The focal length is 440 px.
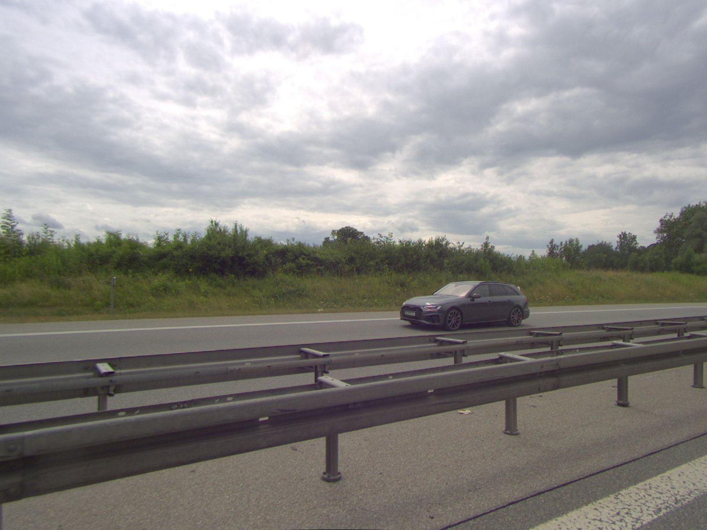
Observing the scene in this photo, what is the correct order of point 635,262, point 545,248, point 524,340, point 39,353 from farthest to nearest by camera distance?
point 635,262 → point 545,248 → point 39,353 → point 524,340

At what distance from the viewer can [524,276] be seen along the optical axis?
106 feet

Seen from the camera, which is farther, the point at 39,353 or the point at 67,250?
the point at 67,250

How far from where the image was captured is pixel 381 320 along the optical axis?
1392cm

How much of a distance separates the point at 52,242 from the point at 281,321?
12180 millimetres

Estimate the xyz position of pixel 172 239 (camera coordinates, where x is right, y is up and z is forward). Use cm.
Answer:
(-907, 122, 2155)

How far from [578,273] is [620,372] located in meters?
35.1

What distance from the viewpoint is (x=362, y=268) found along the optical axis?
26.4 m

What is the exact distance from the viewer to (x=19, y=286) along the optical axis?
52.2ft

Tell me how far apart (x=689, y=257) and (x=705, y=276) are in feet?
17.0

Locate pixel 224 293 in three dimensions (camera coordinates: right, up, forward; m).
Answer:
(-5.80, -1.23, 19.39)

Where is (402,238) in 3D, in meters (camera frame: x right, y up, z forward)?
(3.20, 1.70, 28.71)

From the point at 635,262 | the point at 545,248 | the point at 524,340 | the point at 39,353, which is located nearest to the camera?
the point at 524,340

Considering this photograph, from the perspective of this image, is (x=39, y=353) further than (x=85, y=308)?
No

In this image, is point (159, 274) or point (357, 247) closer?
point (159, 274)

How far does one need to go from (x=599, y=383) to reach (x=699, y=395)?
1099mm

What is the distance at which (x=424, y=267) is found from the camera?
28.7 metres

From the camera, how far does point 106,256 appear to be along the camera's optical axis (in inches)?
770

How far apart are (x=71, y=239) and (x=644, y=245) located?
6053 cm

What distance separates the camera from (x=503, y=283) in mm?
30559

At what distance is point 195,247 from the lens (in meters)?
20.8

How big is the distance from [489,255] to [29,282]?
27902 mm

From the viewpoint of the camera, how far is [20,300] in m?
15.2
